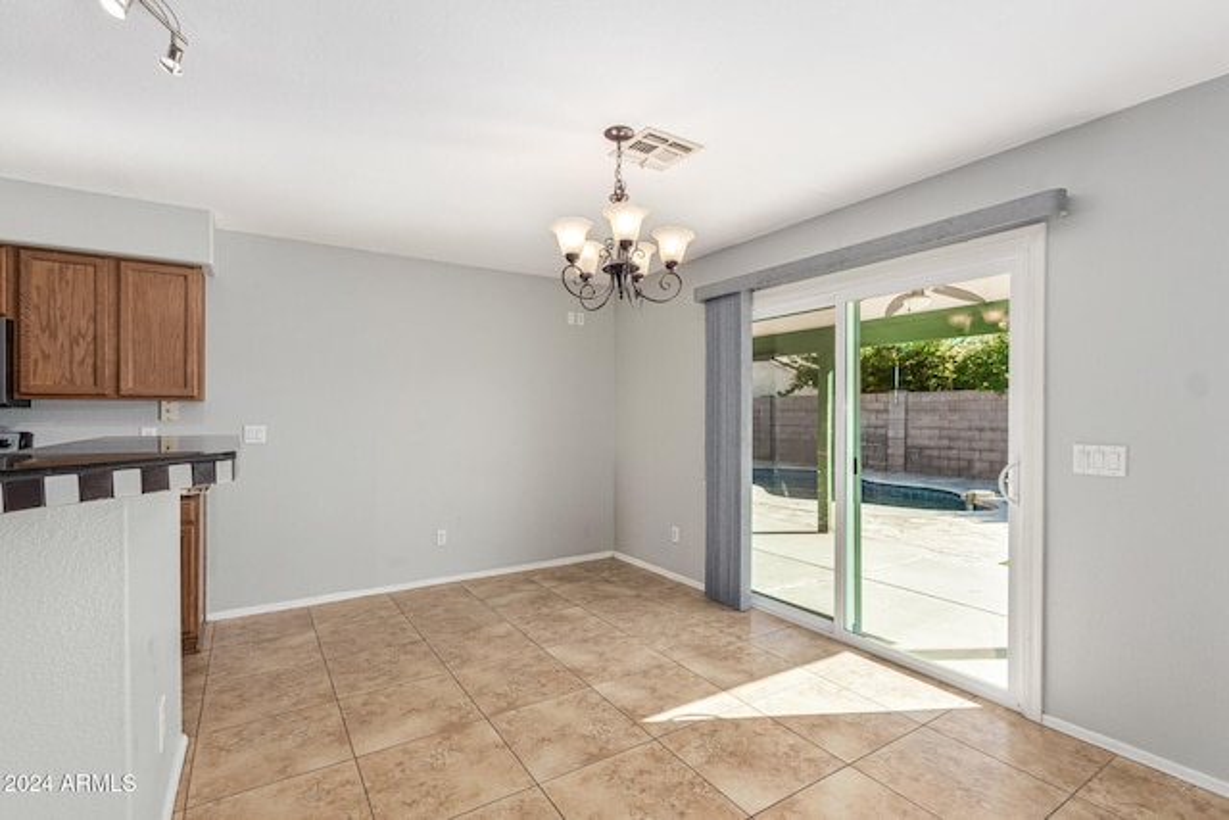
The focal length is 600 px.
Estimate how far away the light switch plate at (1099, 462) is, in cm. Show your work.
Opposite edges: (1072, 459), (1127, 461)
Physical size ≈ 22.3 cm
Size in the image = √((1127 − 1072)² + (461 − 459)²) = 55 px
Distance = focal length × physical size ÷ size in the image = 600 × 22.3 ÷ 55 = 243.3 cm
